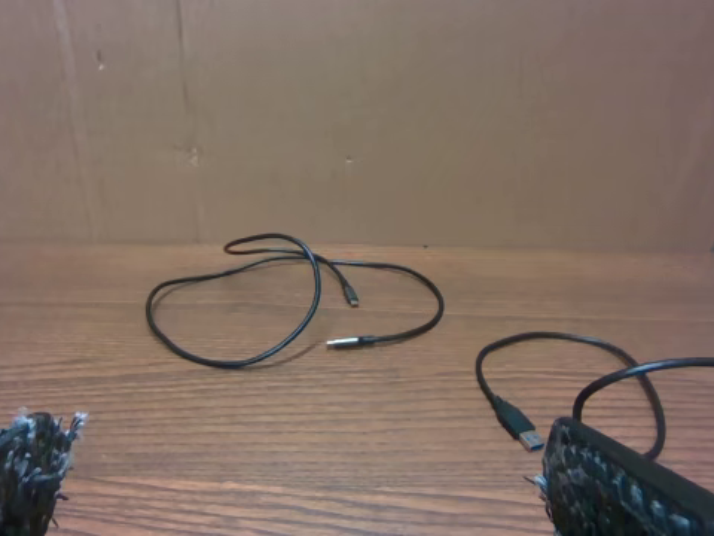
teleop check: sideways distance from claw to the USB plug seen at (524,434) (inches)? Answer in JSON. Use signs: + is right.
Answer:
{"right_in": 6}
How far is the USB plug seen at (524,434) beyond where the jaws currently end, along the gripper axis (inches)? Answer in JSON.
Answer:
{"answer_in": 7}
